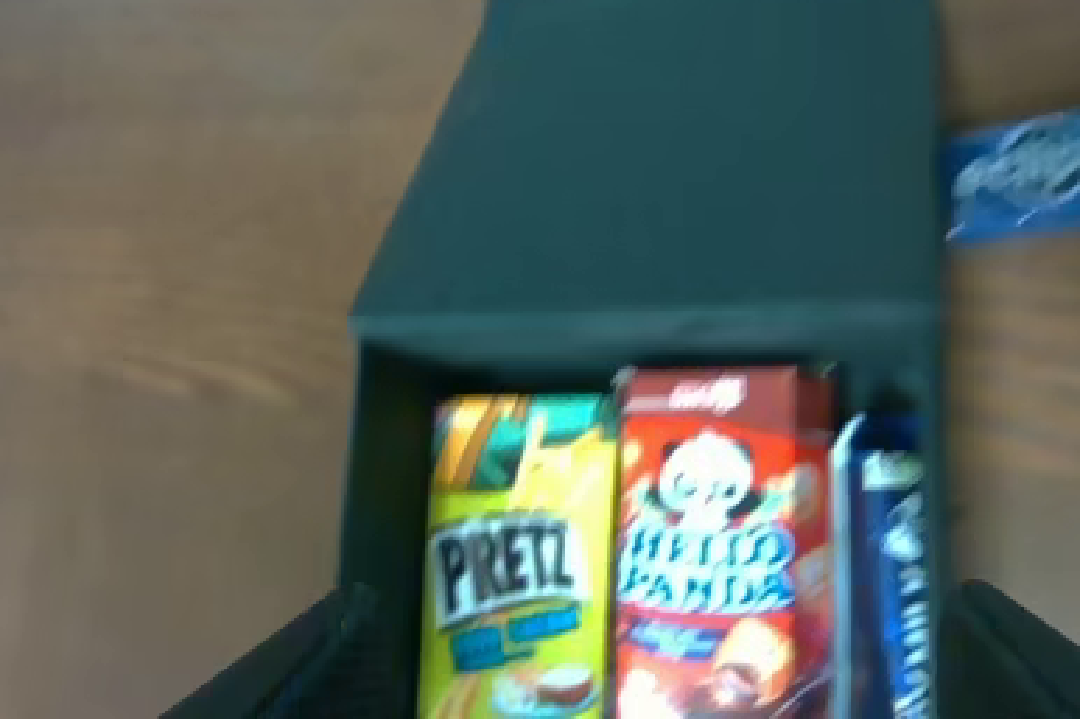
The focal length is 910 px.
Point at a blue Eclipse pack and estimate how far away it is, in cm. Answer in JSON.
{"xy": [1073, 169], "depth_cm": 31.1}
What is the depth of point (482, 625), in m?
0.333
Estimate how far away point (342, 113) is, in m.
0.445
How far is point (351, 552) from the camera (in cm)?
32.5
